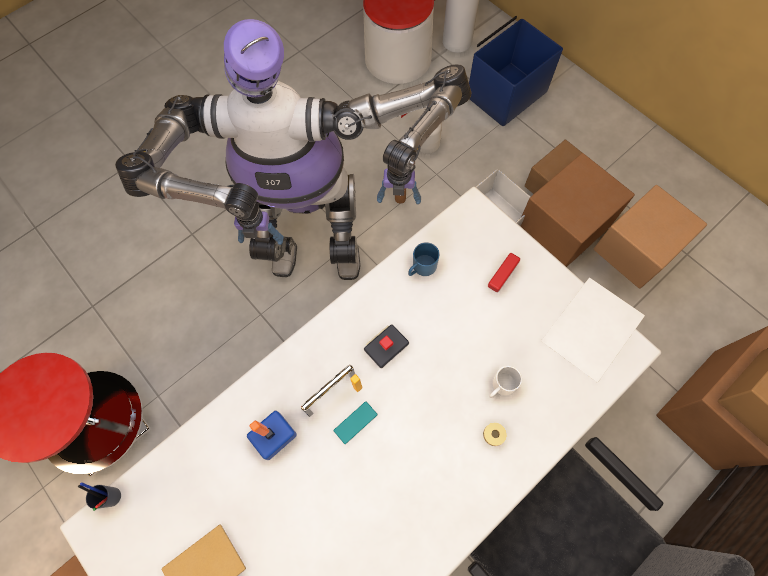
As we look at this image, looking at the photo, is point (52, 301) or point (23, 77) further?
point (23, 77)

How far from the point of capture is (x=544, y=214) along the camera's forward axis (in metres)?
2.481

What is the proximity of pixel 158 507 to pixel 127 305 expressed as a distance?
1336 mm

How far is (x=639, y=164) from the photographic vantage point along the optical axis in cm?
292.3

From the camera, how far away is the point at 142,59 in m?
3.273

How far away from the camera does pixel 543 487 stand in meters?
1.839

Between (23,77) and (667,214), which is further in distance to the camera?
(23,77)

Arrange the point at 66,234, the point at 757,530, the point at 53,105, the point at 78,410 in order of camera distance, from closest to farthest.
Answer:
the point at 757,530, the point at 78,410, the point at 66,234, the point at 53,105

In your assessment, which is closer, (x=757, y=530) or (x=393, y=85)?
(x=757, y=530)

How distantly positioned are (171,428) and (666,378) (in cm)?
228.9

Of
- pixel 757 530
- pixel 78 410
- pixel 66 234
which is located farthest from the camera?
pixel 66 234

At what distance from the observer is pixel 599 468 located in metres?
2.348

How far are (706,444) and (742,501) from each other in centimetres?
31.3

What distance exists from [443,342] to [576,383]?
1.470ft

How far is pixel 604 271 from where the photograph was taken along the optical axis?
2.693 meters

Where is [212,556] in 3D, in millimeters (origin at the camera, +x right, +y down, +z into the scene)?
(-501, 784, 1568)

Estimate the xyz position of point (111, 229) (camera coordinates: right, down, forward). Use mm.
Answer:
(-1441, -309, 2839)

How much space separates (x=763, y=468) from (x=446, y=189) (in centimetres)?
184.9

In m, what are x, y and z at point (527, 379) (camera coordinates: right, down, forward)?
(0.468, 0.299, 1.752)

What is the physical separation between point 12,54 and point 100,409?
7.977 feet

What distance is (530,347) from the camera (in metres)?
1.791

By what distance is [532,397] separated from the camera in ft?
5.676

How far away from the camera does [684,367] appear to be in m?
2.505
